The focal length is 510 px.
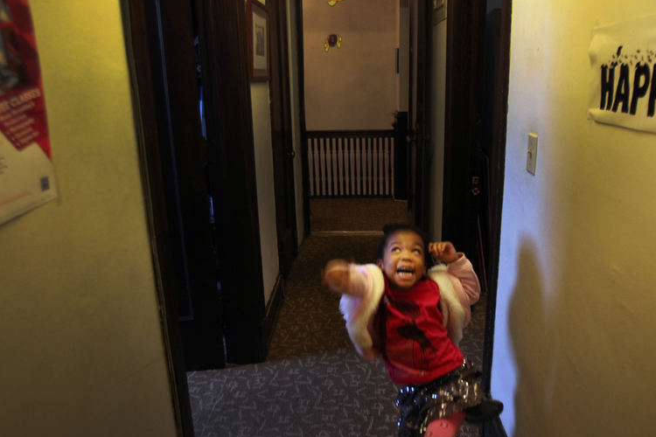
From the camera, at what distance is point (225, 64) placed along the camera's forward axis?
2.26 m

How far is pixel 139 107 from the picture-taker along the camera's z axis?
1.31 metres

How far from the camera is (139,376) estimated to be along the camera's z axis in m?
1.35

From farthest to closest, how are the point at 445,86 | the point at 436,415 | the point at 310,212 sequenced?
the point at 310,212, the point at 445,86, the point at 436,415

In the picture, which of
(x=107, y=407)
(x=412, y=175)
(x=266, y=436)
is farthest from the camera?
(x=412, y=175)

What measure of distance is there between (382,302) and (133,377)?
2.26 ft

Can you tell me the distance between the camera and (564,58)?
3.92ft

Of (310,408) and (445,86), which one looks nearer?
(310,408)

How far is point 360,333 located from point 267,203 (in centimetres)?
159

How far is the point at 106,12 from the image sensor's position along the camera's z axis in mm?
1184

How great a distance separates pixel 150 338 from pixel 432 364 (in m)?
0.78

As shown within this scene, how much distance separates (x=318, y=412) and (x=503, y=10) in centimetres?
174

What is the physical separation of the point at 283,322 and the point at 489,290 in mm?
1483

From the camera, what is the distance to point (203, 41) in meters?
2.24

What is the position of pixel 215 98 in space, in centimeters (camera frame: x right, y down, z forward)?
(-49, -53, 229)

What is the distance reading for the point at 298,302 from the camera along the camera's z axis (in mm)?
3302

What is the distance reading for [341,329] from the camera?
2929 millimetres

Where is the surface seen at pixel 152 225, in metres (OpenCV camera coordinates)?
(-0.45, 0.02, 1.39)

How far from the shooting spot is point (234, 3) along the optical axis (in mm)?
2216

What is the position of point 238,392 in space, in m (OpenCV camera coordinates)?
(-0.40, 0.79, 2.40)

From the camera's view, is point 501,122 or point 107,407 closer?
point 107,407

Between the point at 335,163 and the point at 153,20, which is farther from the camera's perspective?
the point at 335,163

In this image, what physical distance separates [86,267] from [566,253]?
1084 millimetres
